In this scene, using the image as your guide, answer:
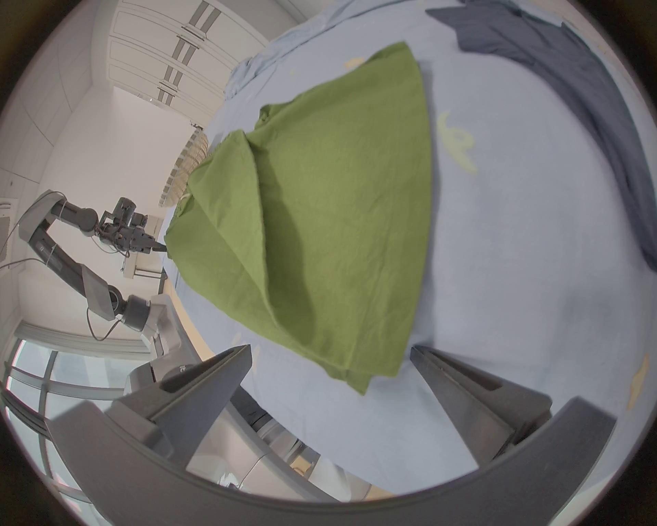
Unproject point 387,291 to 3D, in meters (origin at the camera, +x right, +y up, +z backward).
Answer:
(0.030, -0.014, -0.086)

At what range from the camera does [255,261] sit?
13.9 centimetres

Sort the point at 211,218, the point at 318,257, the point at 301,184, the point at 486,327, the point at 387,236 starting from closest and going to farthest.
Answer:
the point at 486,327 < the point at 387,236 < the point at 318,257 < the point at 301,184 < the point at 211,218

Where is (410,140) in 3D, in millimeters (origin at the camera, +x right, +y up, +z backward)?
(53, 80, -94)

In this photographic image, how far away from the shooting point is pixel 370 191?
106mm

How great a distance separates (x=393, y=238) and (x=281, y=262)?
8.1 centimetres

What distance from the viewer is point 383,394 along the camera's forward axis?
0.080 metres

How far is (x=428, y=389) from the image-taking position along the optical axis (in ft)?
0.227

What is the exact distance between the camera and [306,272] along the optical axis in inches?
4.67

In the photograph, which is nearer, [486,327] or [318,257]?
[486,327]

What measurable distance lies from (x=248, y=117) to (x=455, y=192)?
442 millimetres

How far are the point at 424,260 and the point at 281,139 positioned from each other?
0.664 feet

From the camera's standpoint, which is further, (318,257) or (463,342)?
(318,257)

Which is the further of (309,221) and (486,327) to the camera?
(309,221)

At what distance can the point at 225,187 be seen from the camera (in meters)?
0.206

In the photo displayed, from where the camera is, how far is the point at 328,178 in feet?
0.418

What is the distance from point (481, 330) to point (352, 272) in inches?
2.88

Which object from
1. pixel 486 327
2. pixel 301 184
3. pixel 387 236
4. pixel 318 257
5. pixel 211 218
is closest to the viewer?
pixel 486 327

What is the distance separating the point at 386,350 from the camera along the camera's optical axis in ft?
0.258

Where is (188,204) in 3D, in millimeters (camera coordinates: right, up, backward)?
(-296, 124, -304)

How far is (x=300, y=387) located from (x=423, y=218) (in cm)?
13.2

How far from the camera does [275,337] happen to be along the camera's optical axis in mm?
118

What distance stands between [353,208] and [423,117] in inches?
3.23
